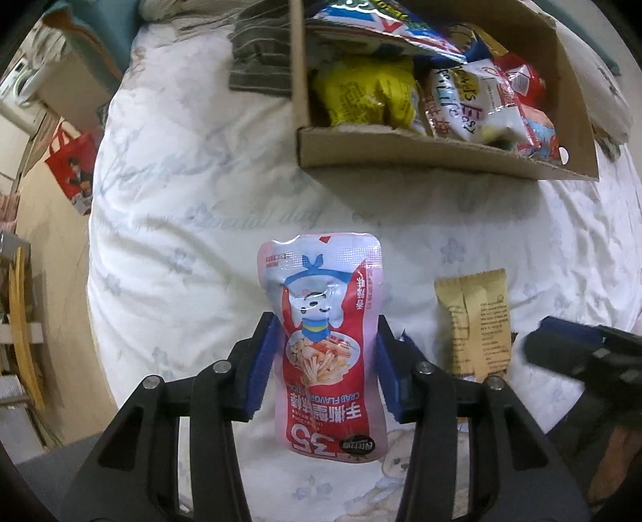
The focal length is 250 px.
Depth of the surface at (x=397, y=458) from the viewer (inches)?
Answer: Its depth is about 5.4 in.
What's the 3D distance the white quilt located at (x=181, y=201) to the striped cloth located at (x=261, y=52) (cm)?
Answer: About 15.8 cm, straight-line.
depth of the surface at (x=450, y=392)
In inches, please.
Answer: The camera is 2.4 in from the surface at (x=450, y=392).
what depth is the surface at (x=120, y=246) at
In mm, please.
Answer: 162 mm.
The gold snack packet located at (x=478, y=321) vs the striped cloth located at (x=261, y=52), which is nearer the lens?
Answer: The nearer one is the gold snack packet.
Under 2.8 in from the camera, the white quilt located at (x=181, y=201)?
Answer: nope
